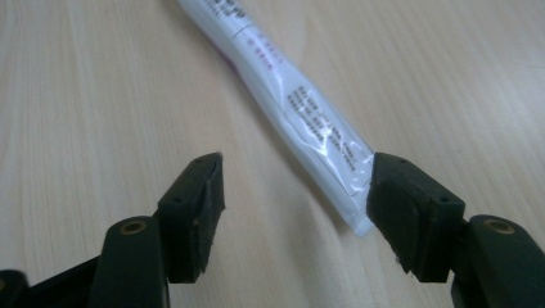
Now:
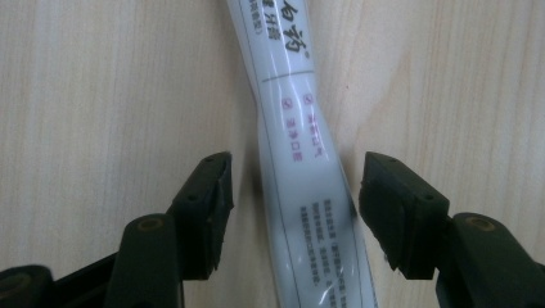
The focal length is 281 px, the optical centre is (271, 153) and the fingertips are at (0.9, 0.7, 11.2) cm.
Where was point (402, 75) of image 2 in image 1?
[311, 28]
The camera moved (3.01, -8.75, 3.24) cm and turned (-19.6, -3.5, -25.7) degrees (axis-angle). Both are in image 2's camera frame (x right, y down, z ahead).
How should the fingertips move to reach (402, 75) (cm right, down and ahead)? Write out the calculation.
In image 1: (311, 28)
Lens distortion: small
Corrected for the turn = (311, 28) rotated by (19.6, 3.5, 25.7) degrees = (429, -68)
Shift in y = -68 - 75 = -143 px
Pixels from centre = -68 - 153 = -221 px
Depth = (focal length * move down - pixels from centre * move ahead) / shift = (281 * (-8.75) - (-221) * 3.24) / (-143) = (-2458.75 - (-716.04)) / (-143) = -1742.71 / (-143) = 12.2 cm
Right of the camera = (x - centre x) * depth / focal length = (402 - 271) * 12.2 / 281 = 5.7 cm
Down from the camera = (y - centre y) * depth / focal length = (75 - 153) * 12.2 / 281 = -3.4 cm
Offset = (right, down, depth) - fingertips = (5.7, -3.4, 12.2) - (0.9, 0.7, 11.2) = (4.8, -4.1, 1.0) cm
Between the fingers? no
